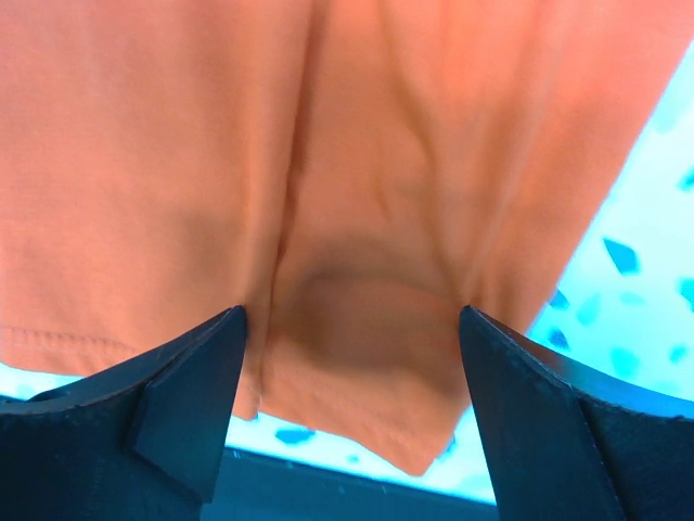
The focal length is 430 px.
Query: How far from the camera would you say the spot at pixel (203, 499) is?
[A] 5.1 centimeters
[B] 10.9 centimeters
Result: [B] 10.9 centimeters
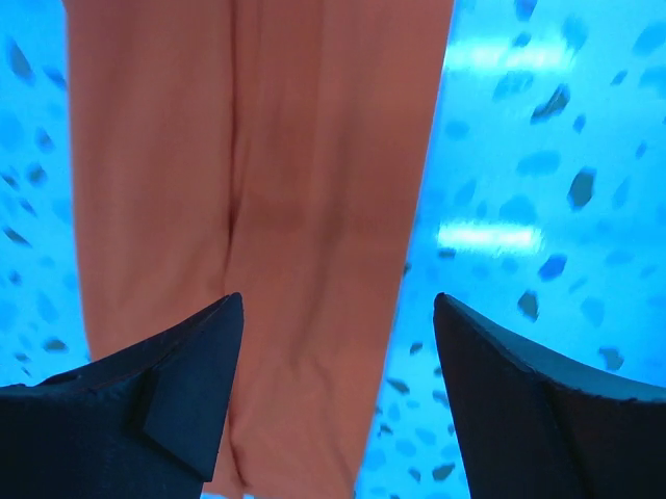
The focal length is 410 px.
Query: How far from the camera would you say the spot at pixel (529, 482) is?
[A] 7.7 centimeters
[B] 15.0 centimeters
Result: [A] 7.7 centimeters
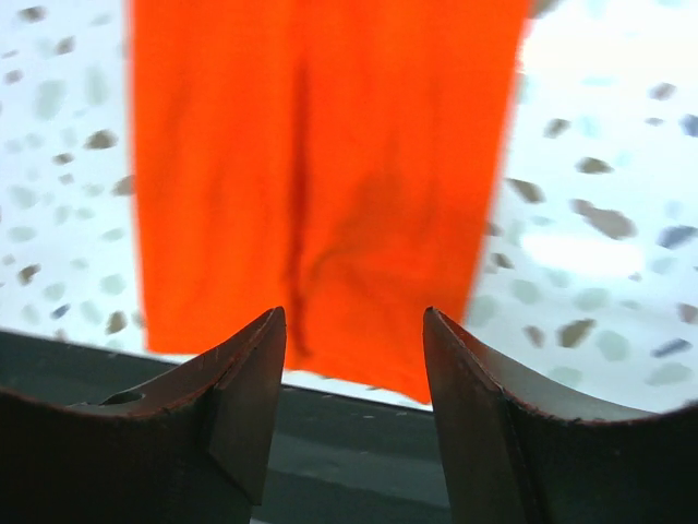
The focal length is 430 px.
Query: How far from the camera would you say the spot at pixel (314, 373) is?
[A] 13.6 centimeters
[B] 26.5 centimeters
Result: [B] 26.5 centimeters
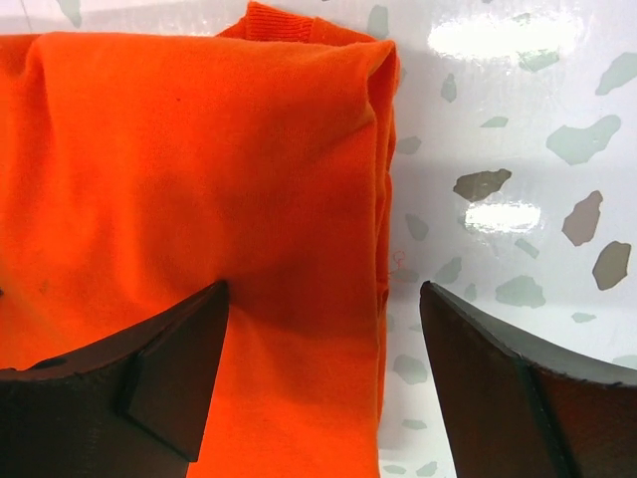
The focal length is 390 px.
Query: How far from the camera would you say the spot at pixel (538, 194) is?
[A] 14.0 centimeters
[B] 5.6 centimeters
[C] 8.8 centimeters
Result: [A] 14.0 centimeters
